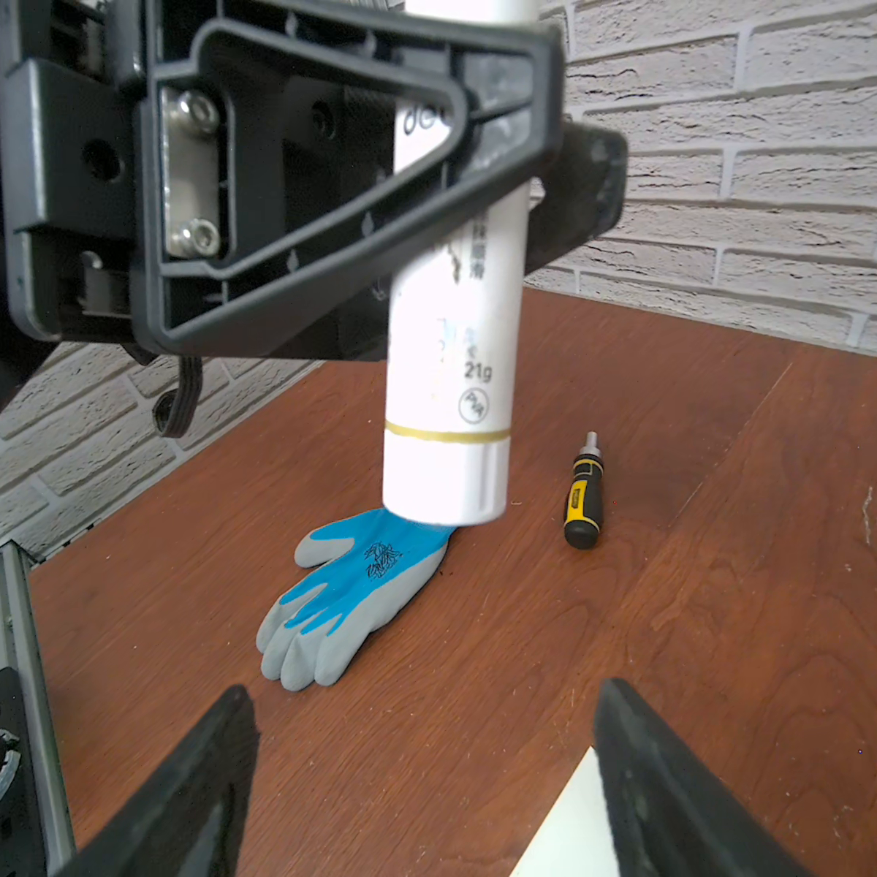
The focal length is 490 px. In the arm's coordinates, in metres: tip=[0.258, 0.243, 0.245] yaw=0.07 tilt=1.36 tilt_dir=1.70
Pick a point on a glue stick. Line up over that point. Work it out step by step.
Glue stick: at (450, 342)
Going straight down, the gripper lands: below the picture
Error right in the picture ≈ 0.020 m
Error up in the picture ≈ 0.032 m
Picture right, in the arm's axes = (cos(yaw), sin(yaw)) = (cos(0.07), sin(0.07)) = (0.998, 0.070)
Picture up, in the arm's axes = (-sin(yaw), cos(yaw)) = (-0.070, 0.998)
Move = error right × picture right + error up × picture up = 0.020 × (0.998, 0.070) + 0.032 × (-0.070, 0.998) = (0.018, 0.033) m
Target = tip + move = (0.258, 0.243) + (0.018, 0.033) = (0.276, 0.276) m
Distance to move = √(0.018² + 0.033²) = 0.038 m
Lined up before the move (within 0.02 m)? 0.038 ≥ 0.02, so no
